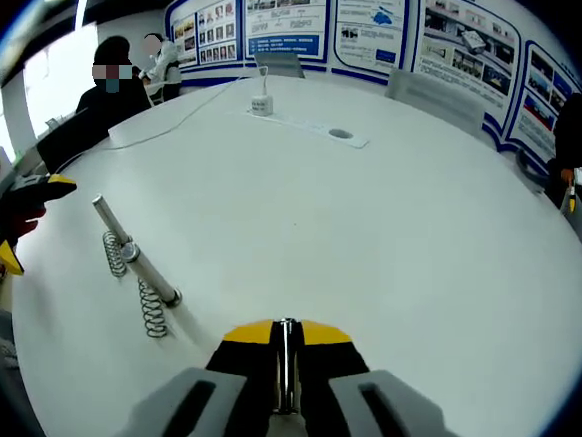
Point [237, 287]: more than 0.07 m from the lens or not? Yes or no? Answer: Yes
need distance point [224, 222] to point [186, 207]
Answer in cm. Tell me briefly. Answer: From point [224, 222] to point [186, 207] it is 4.9 cm.
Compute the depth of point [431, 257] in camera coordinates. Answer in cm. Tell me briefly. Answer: From where the picture was taken, point [431, 257] is about 15.7 cm away.
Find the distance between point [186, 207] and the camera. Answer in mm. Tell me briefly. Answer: Measured from the camera, point [186, 207] is 192 mm away.
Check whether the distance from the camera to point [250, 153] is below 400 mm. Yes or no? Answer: Yes
